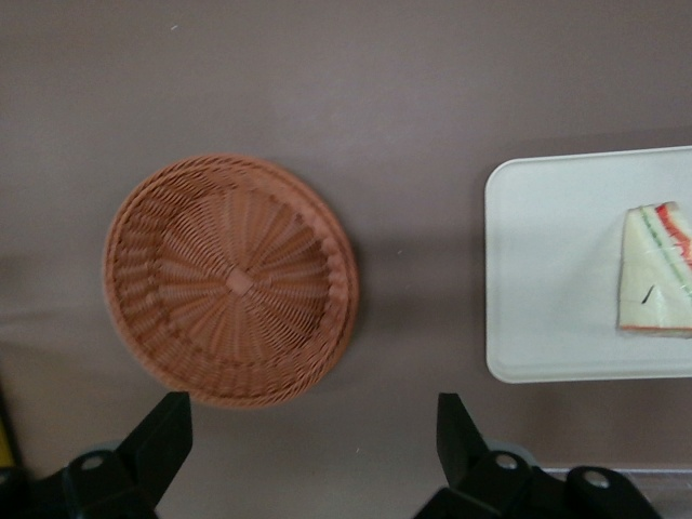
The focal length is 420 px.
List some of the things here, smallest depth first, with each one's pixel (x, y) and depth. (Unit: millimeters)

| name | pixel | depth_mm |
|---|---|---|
| white rectangular tray | [554, 225] | 472 |
| brown wicker basket | [228, 278] | 508 |

